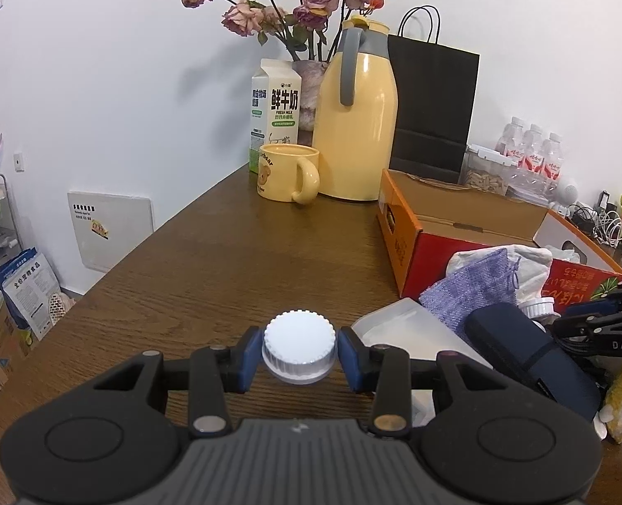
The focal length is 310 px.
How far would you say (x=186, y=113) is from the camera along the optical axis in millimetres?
717

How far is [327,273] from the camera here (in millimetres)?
309

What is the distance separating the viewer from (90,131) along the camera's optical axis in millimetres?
764

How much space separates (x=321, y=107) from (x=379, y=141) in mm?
109

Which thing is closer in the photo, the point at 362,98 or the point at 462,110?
the point at 362,98

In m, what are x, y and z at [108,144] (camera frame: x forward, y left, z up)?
(0.781, 0.634, 0.346)

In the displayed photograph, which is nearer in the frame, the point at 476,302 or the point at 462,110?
the point at 476,302

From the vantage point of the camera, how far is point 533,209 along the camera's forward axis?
436 mm

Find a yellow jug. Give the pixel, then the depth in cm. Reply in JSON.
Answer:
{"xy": [355, 118], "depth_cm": 44.3}

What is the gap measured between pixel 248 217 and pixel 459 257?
0.275 meters

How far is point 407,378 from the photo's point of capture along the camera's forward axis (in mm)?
81

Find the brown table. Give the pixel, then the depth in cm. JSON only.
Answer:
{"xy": [220, 271], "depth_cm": 29.2}

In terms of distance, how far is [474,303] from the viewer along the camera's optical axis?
0.238 metres

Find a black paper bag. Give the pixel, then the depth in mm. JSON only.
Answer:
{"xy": [431, 106], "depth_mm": 538}

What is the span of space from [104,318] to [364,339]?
206 millimetres

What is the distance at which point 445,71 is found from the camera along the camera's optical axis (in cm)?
49.6

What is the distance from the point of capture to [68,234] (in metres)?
0.977

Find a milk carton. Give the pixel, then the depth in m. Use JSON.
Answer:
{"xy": [276, 110], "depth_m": 0.523}

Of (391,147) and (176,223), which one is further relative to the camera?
(391,147)

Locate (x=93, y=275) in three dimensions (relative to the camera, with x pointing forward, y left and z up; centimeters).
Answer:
(105.7, 90.8, -9.4)

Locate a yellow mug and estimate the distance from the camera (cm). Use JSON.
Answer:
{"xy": [286, 172], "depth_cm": 44.4}

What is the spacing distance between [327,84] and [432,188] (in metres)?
0.233

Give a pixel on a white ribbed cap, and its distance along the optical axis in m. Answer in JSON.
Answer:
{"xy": [299, 350], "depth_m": 0.136}
